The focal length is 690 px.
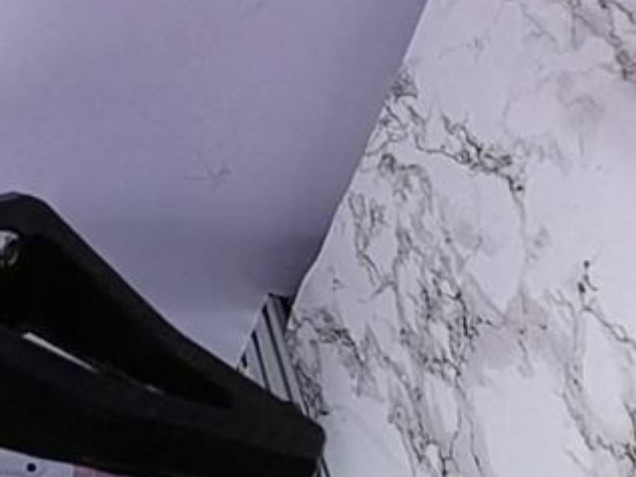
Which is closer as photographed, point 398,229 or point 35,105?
point 398,229

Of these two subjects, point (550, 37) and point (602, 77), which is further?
point (550, 37)

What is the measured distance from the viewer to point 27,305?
117 millimetres

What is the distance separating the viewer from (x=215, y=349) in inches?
25.57

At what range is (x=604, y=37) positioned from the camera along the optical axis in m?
0.295

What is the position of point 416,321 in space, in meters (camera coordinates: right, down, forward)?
(0.057, 0.047, 0.393)

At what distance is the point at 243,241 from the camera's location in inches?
23.11

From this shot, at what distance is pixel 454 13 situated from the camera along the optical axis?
1.398ft

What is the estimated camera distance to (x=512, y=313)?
12.48 inches

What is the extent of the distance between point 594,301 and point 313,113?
0.315 meters

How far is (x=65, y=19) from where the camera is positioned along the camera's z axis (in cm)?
45.2

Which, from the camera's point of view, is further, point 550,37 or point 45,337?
point 550,37

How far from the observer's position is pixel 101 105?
494mm

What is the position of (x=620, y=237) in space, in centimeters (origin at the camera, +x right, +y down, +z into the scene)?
(12.4, -0.2, 26.5)

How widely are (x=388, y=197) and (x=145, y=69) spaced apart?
0.653 ft

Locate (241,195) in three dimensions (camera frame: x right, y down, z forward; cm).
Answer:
(-6.2, -3.5, 56.4)

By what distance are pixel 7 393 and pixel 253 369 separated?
550mm

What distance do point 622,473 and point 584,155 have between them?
0.454 ft

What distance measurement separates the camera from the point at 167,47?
1.584 ft

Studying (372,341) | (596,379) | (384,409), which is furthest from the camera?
(372,341)

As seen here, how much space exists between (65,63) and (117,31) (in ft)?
0.149

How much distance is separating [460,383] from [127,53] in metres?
0.326

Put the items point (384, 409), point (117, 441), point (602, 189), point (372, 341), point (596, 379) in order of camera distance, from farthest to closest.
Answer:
point (372, 341)
point (384, 409)
point (602, 189)
point (596, 379)
point (117, 441)
